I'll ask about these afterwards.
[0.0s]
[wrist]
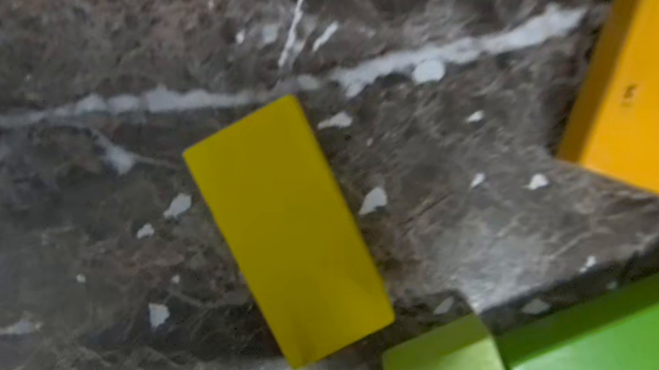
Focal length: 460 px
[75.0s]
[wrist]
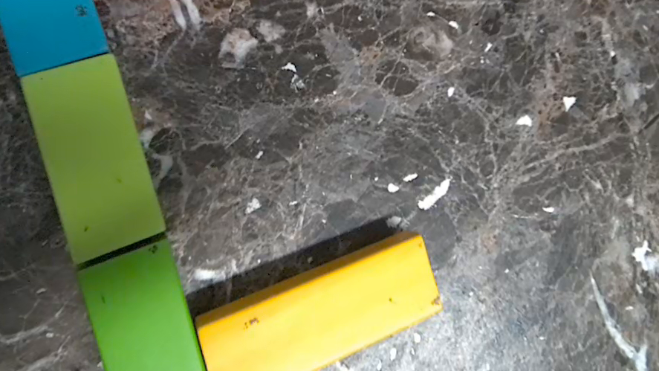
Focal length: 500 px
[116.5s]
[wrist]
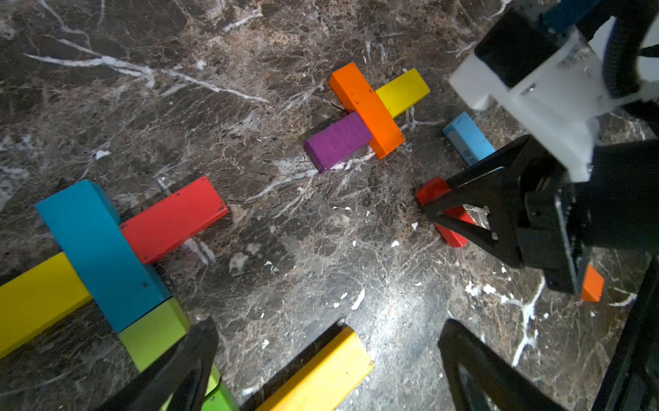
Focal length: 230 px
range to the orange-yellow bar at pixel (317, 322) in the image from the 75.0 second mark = 181 millimetres
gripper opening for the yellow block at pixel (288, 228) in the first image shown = 31 millimetres
